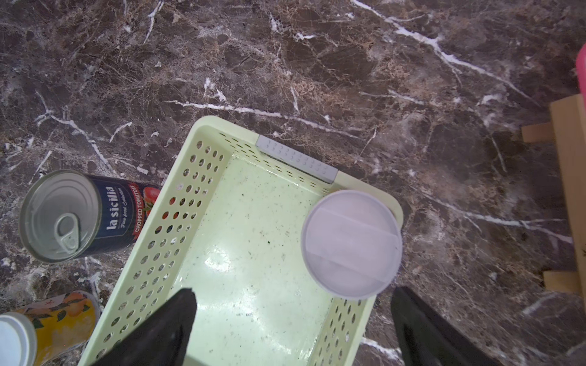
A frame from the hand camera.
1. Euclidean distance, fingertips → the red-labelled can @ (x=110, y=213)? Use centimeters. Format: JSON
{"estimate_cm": 18.5}
